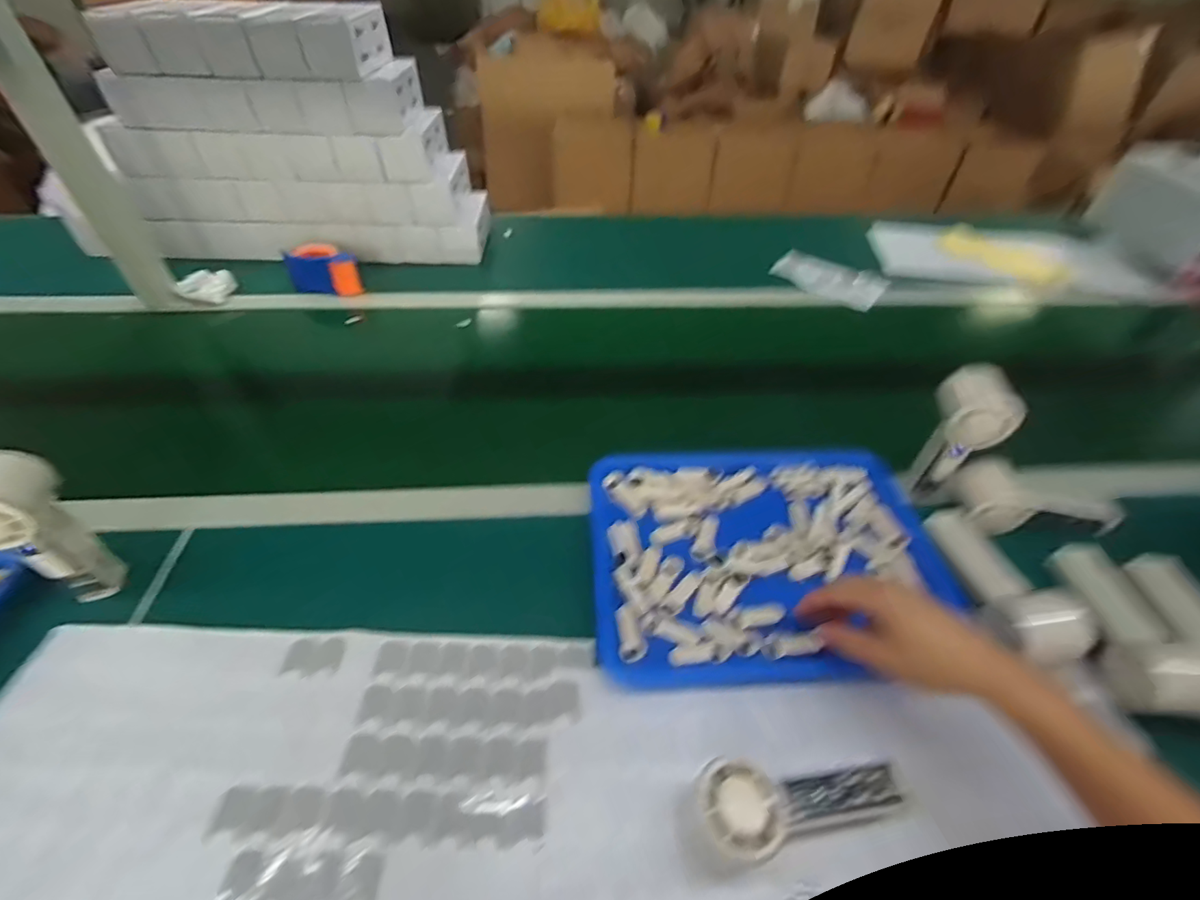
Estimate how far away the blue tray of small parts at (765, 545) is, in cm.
52.3
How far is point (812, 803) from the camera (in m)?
0.335
